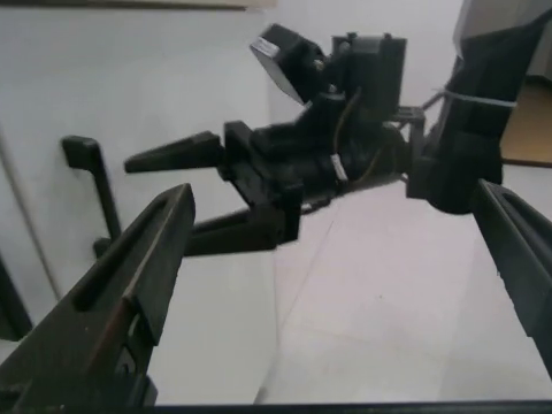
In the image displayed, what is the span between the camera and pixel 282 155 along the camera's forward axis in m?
0.240

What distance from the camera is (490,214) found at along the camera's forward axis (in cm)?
10.8

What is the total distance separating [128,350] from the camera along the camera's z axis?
0.268 ft

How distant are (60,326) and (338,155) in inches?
7.87

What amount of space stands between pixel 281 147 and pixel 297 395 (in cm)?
66.0

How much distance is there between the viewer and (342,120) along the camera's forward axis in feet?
0.797

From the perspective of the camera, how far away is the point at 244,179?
26.6 cm

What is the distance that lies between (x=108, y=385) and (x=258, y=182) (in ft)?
0.617

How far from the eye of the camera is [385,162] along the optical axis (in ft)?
0.868

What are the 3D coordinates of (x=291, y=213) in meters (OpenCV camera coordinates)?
(0.009, 0.004, 0.233)

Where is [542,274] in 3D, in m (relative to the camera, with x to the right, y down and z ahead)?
(0.062, 0.016, 0.083)

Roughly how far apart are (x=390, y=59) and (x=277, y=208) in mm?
118

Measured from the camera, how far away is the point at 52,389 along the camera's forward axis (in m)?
0.065

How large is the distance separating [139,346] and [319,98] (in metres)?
0.190

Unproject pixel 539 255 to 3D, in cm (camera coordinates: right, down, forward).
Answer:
(6.4, 1.2, 8.6)

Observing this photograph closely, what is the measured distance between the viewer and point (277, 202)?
22.9cm

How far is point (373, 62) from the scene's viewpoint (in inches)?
9.17
